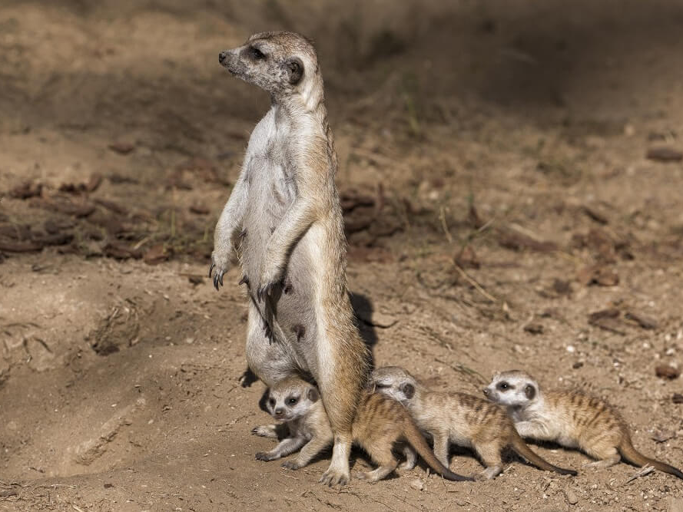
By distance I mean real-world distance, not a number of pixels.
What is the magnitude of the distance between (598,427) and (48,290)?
310 centimetres

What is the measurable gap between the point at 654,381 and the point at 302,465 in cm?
284

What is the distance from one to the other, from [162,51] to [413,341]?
21.7 ft

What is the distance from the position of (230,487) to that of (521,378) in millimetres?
1971

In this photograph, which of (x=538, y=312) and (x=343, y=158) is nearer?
(x=538, y=312)

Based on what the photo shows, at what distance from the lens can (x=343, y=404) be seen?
24.1 ft

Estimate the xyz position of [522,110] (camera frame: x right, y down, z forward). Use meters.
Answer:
(1.75, -1.41, 17.11)

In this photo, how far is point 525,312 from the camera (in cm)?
1083

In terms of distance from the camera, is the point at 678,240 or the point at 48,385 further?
the point at 678,240

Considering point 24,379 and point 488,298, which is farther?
point 488,298

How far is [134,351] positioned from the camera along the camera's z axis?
30.2ft

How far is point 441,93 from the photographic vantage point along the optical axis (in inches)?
681

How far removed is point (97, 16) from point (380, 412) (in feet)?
28.8

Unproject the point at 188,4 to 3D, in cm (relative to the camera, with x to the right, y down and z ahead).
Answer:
(-146, -240, 1678)

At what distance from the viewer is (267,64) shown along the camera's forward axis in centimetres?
759

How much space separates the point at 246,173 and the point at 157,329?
167cm

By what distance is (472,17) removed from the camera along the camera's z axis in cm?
1928

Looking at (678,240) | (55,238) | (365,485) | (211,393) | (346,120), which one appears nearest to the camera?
(365,485)

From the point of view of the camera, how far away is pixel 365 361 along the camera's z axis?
308 inches

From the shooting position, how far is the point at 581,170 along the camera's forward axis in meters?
14.9

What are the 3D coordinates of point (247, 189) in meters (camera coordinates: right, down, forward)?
(-0.44, -0.31, 8.19)

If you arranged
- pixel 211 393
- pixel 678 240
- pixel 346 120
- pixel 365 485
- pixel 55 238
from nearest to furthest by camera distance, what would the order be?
pixel 365 485
pixel 211 393
pixel 55 238
pixel 678 240
pixel 346 120

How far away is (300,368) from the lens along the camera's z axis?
826cm
